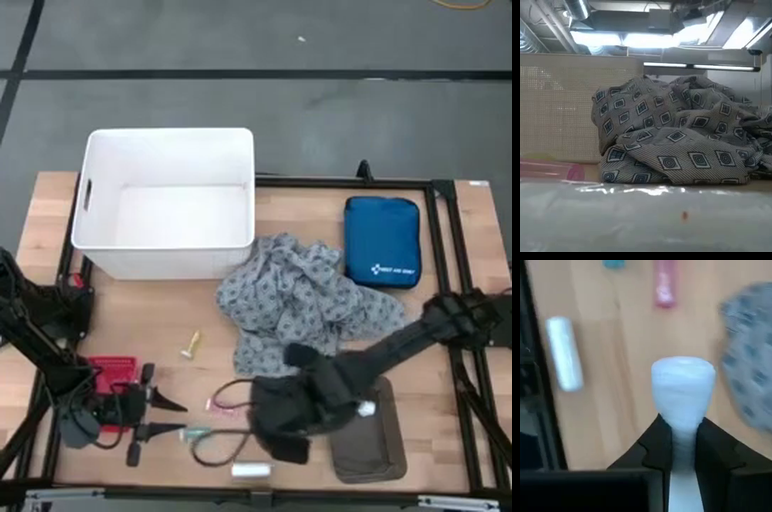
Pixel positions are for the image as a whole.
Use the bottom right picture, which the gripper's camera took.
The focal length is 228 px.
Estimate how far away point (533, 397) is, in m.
0.241
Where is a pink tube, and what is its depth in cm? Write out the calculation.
Position in the image: (664, 288)
Opposite edges: (655, 284), (675, 284)
Size in the image = 675 - 655 = 20 px
Actual size ≈ 2.3 cm
Depth = focal length × actual size / size in the image = 228 × 2.3 / 20 = 26.2 cm
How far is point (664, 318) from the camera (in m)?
0.256
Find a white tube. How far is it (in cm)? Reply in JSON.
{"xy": [682, 386], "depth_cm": 8.9}
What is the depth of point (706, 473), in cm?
7.9
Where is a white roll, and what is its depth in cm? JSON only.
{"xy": [565, 351], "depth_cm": 22.8}
